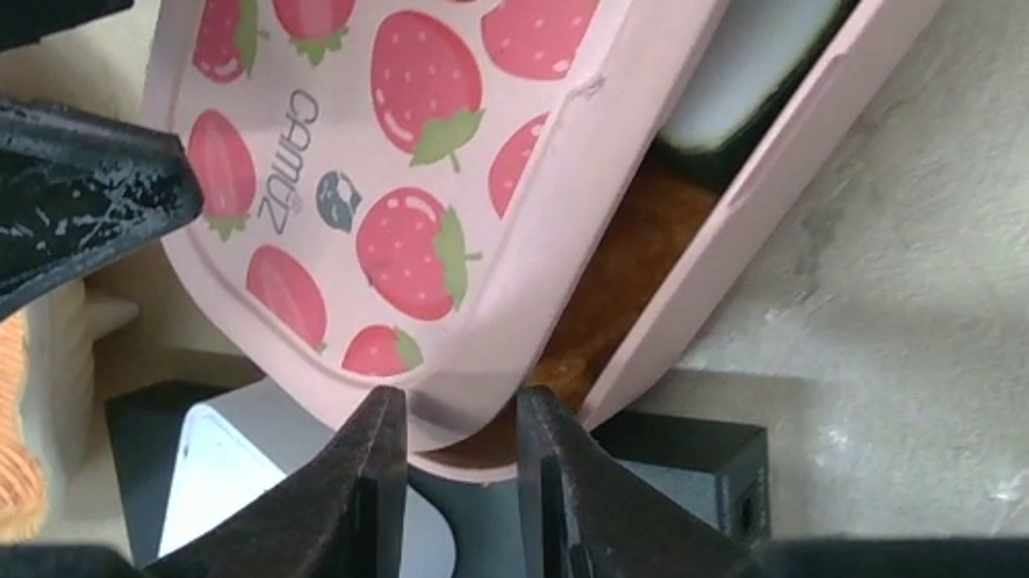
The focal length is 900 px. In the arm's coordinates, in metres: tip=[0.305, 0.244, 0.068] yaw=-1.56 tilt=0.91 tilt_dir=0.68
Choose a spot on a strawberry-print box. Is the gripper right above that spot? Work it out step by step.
Strawberry-print box: at (410, 114)
Going straight down, the gripper lands at: (473, 424)
Offset right in the picture ~ -0.008 m
Offset up in the picture ~ 0.051 m
Picture right, in the arm's axes = (cos(yaw), sin(yaw)) = (cos(-1.56), sin(-1.56)) = (0.011, -1.000)
Picture up, in the arm's axes = (-sin(yaw), cos(yaw)) = (1.000, 0.011)
Move = offset right * picture right + offset up * picture up = -0.008 * (0.011, -1.000) + 0.051 * (1.000, 0.011) = (0.051, 0.009) m
New position = tip + move = (0.305, 0.244) + (0.051, 0.009) = (0.356, 0.253) m
Distance to move = sqrt(0.051**2 + 0.009**2) = 0.052 m
Lined up (within 0.02 m)? 0.052 >= 0.02, so no
